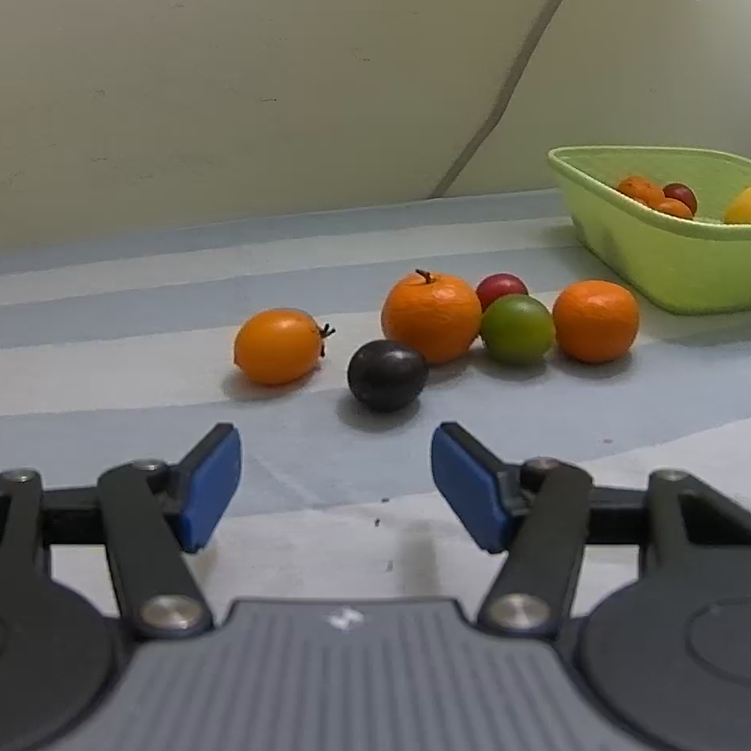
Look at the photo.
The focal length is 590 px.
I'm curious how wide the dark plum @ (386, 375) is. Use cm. 2.9 cm
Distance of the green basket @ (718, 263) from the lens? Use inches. 9.5 in
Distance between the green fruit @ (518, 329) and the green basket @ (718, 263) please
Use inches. 4.5 in
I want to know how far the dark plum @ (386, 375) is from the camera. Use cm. 21.0 cm
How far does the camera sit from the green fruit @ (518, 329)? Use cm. 23.1 cm
